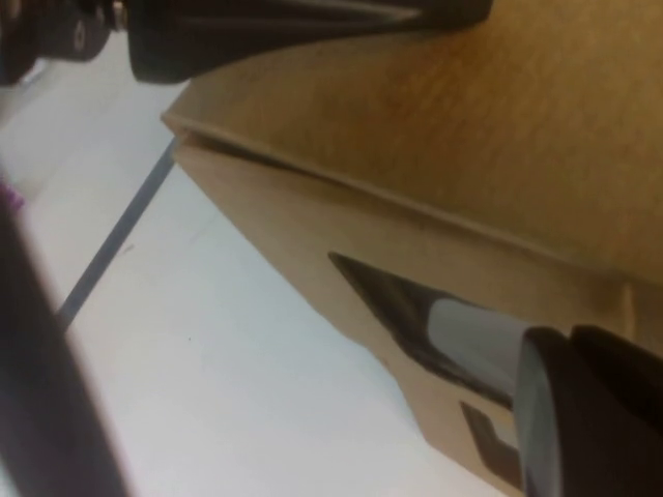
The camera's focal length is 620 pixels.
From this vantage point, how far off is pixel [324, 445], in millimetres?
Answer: Measured from the camera, pixel [324, 445] is 439 mm away.
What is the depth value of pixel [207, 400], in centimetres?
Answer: Pixel [207, 400] lies at roughly 50.9 cm from the camera.
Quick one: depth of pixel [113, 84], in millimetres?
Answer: Pixel [113, 84] lies at roughly 872 mm from the camera.
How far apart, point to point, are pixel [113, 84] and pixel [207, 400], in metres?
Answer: The actual distance between pixel [113, 84] and pixel [207, 400] is close to 0.544 m.
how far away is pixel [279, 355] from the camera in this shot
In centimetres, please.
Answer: The camera sees pixel [279, 355] at a depth of 50.2 cm.
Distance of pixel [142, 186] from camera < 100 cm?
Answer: yes
